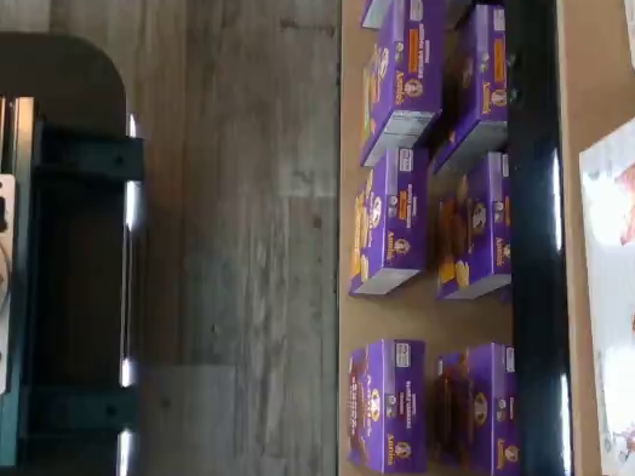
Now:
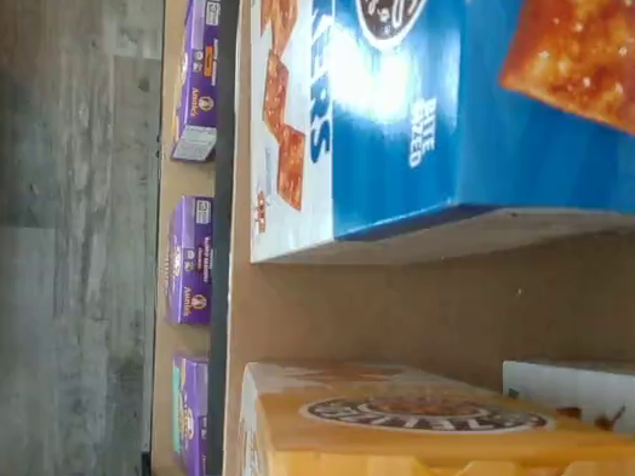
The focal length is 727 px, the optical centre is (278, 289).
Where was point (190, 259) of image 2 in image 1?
[392, 405]
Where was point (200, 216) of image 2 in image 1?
[400, 359]
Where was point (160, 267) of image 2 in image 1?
[342, 404]
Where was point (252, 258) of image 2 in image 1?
[605, 472]
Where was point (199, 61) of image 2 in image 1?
[394, 205]
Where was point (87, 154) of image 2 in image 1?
[265, 292]
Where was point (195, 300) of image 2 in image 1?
[399, 448]
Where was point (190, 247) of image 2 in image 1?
[392, 393]
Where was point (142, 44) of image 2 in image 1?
[314, 184]
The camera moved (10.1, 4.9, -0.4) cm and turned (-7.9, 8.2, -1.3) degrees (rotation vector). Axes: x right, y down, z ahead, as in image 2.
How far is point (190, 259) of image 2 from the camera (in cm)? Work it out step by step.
In image 1: (392, 405)
Lens distortion: small
Without the rotation = (392, 405) rotated by (7.9, -8.2, 1.3) degrees = (285, 304)
Shift in x = 285 - 190 = 95 px
Pixels from centre = 285 - 278 = 7 px
Depth = (focal length · move right - pixels from centre · move ahead) / shift = (727 · 10.1 - 7 · (-0.4)) / 95 = (7342.7 - (-2.8)) / 95 = 7345.5 / 95 = 77.3 cm
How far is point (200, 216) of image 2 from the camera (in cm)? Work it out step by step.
In image 1: (400, 359)
Lens distortion: small
Without the rotation = (400, 359) rotated by (7.9, -8.2, 1.3) degrees = (294, 260)
Shift in x = 294 - 200 = 94 px
Pixels from centre = 294 - 278 = 16 px
Depth = (focal length · move right - pixels from centre · move ahead) / shift = (727 · 10.1 - 16 · (-0.4)) / 94 = (7342.7 - (-6.4)) / 94 = 7349.1 / 94 = 78.2 cm
